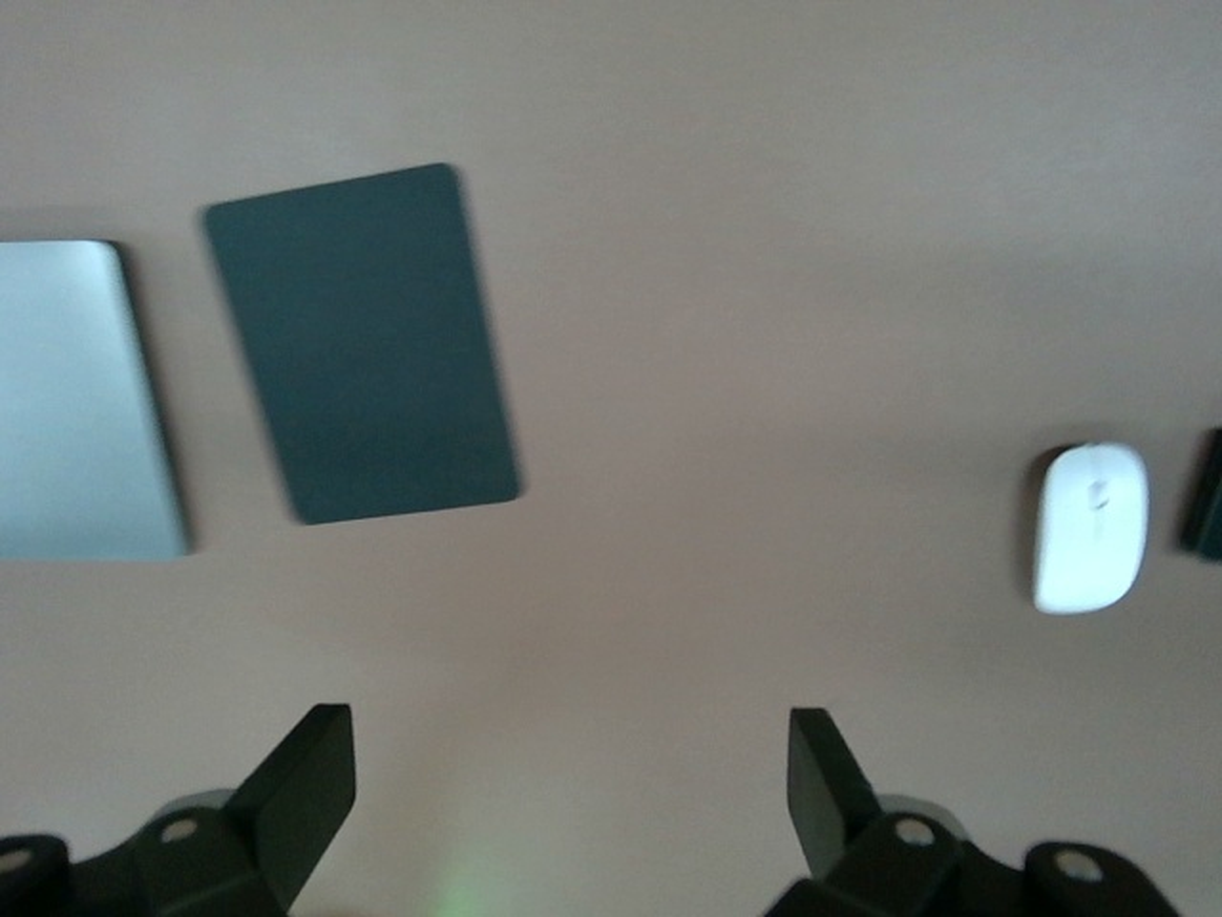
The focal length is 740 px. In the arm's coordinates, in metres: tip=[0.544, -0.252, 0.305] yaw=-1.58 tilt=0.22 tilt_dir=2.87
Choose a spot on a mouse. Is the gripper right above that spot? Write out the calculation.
Mouse: pixel (1096, 491)
Going straight down, the gripper lands at: (628, 416)
Offset right in the picture: about 0.281 m
Offset up in the picture: about -0.041 m
Picture right, in the arm's axes = (cos(yaw), sin(yaw)) = (cos(-1.58), sin(-1.58)) = (-0.009, -1.000)
Picture up, in the arm's axes = (-sin(yaw), cos(yaw)) = (1.000, -0.009)
Move = offset right * picture right + offset up * picture up = 0.281 * (-0.009, -1.000) + (-0.041) * (1.000, -0.009) = (-0.044, -0.281) m
Target = tip + move = (0.544, -0.252) + (-0.044, -0.281) = (0.500, -0.533) m
Length of the move = sqrt((-0.044)^2 + (-0.281)^2) = 0.284 m
Lined up (within 0.02 m)? 0.284 >= 0.02, so no
